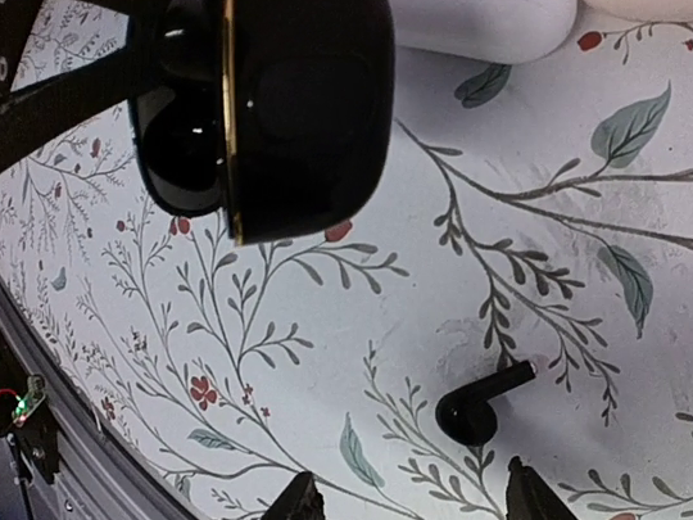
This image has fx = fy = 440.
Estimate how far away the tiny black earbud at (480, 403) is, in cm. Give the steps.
True size ≈ 3.0 cm
Opposite edges: (448, 436), (522, 362)
Apparent size = √((522 − 448)² + (436 − 362)²) = 105 px
Depth = focal length × true size / apparent size = 440 × 3.0 / 105 = 12.6 cm
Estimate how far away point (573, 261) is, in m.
0.117
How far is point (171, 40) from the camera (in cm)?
5.2
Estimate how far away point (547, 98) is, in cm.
11.8
